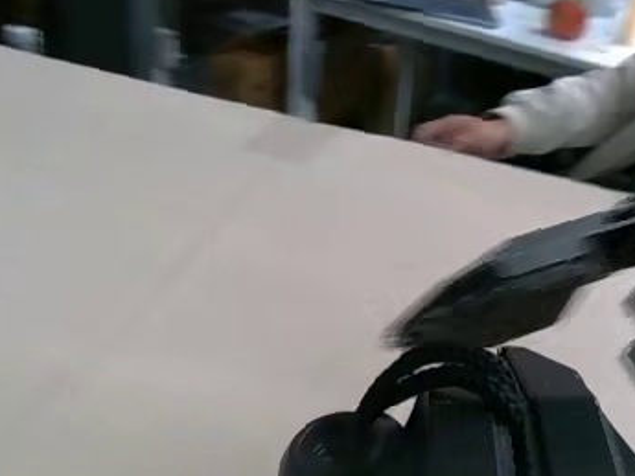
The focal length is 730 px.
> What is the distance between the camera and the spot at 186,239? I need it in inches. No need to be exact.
18 in.
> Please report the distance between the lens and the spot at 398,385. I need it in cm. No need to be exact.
I'd say 9 cm.
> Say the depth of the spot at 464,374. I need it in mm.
About 81 mm from the camera.
